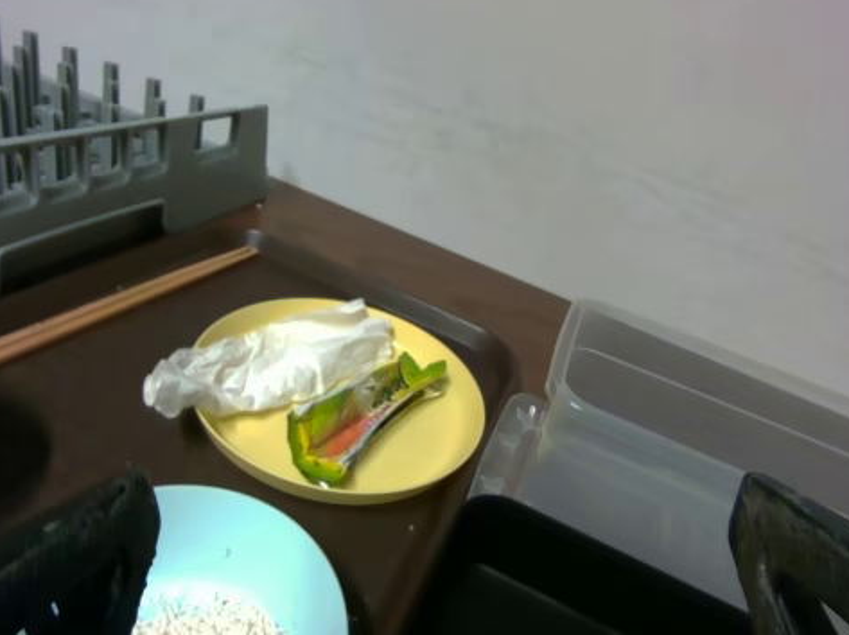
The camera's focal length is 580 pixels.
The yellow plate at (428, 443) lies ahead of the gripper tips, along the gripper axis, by 22cm.
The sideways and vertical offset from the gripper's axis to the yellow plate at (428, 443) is 1cm to the left and 15cm down.
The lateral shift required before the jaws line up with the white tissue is 11cm to the left.
